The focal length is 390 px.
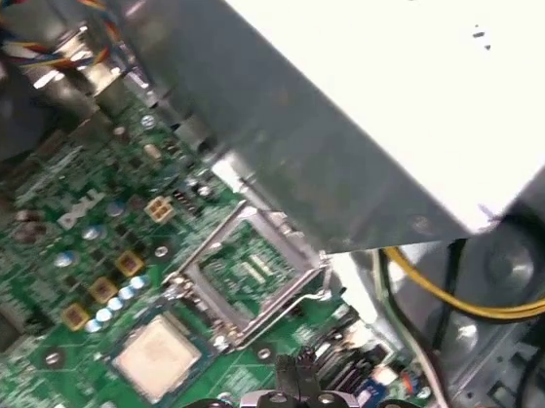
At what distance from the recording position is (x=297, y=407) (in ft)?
0.33

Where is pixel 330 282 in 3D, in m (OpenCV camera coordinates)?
(0.032, 0.043, 0.211)

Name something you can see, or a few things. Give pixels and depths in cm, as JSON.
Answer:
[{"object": "cpu", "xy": [158, 353], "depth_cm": 18.8}, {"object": "open socket", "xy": [243, 274], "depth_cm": 20.2}, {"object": "motherboard", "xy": [39, 274], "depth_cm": 19.6}]

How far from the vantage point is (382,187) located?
8.1 centimetres

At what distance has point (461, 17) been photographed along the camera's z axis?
7.3 centimetres

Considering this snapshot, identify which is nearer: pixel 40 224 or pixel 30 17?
pixel 30 17

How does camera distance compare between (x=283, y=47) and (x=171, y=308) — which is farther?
(x=171, y=308)

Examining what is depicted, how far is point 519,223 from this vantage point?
0.23 meters

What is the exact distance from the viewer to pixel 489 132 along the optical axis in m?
0.07

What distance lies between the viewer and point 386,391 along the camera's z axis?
188 millimetres

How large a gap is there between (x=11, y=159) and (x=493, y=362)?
25.6cm

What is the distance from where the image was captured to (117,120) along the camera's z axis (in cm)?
21.0

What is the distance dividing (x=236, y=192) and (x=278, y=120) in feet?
0.37

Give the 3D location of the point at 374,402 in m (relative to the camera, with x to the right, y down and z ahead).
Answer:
(0.050, 0.097, 0.184)

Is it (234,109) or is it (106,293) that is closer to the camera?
(234,109)

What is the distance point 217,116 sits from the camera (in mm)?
147

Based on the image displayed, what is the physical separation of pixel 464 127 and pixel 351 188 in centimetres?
3.2

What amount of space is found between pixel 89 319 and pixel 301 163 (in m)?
0.14
